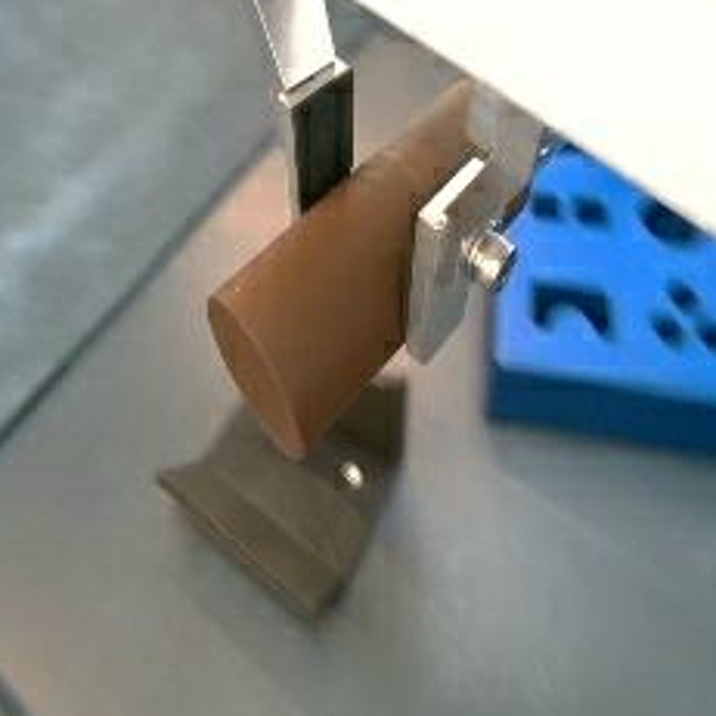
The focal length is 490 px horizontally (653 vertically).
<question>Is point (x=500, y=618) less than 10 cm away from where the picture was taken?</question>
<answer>No.</answer>
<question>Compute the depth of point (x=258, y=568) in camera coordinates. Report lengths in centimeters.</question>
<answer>26.5</answer>
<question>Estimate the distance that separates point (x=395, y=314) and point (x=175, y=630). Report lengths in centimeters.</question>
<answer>23.7</answer>
